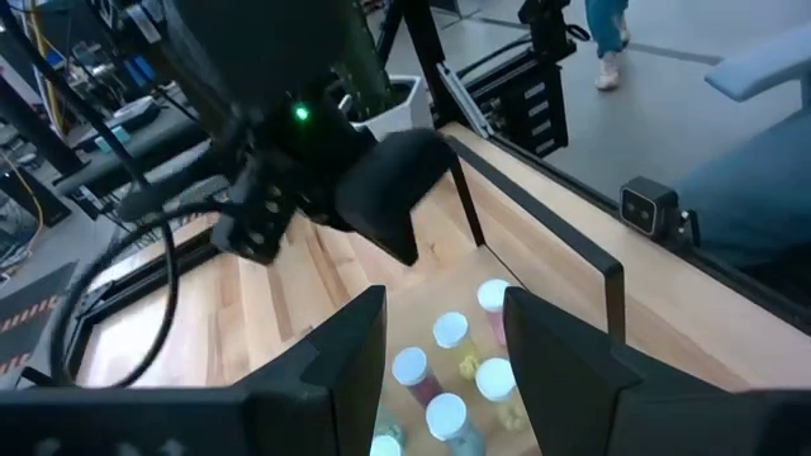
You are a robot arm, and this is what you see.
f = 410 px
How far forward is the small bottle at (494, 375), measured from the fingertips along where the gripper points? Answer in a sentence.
The fingertips would draw level with the small bottle at (494, 375) after a forward move of 120 mm.
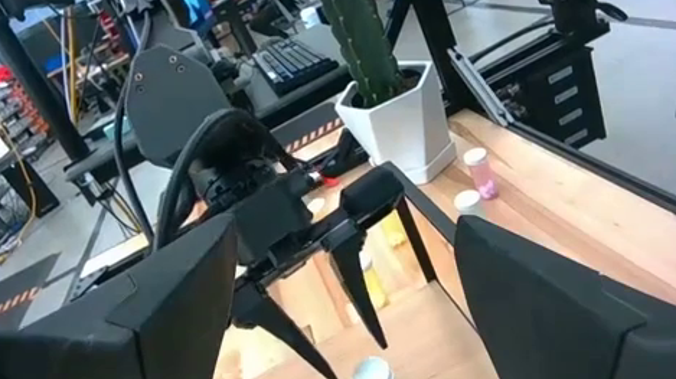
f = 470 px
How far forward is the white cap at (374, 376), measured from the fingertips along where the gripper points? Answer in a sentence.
The fingertips would draw level with the white cap at (374, 376) after a forward move of 138 mm.
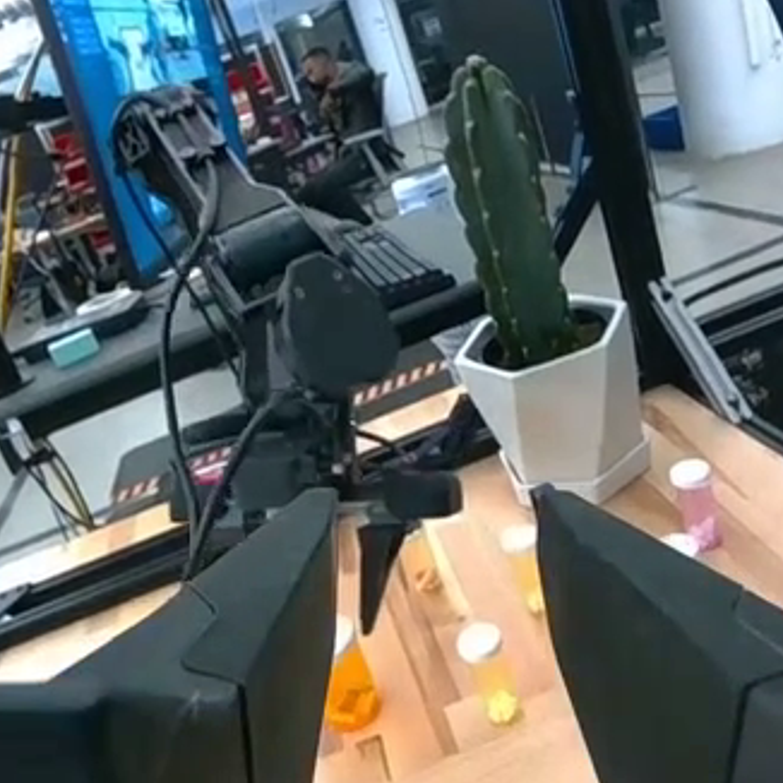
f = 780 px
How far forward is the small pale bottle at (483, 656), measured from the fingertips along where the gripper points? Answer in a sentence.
The fingertips would draw level with the small pale bottle at (483, 656) after a forward move of 276 mm.
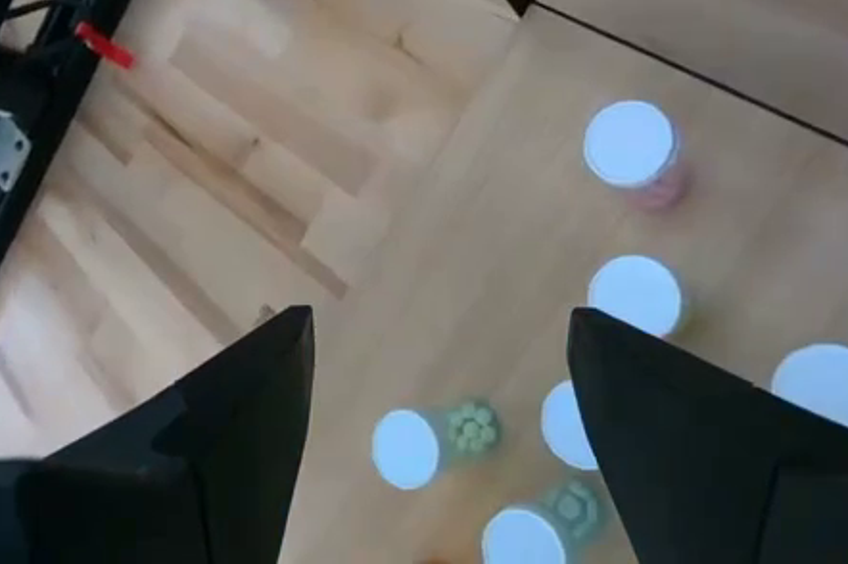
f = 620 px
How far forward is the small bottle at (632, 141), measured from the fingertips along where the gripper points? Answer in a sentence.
The fingertips would draw level with the small bottle at (632, 141) after a forward move of 91 mm.
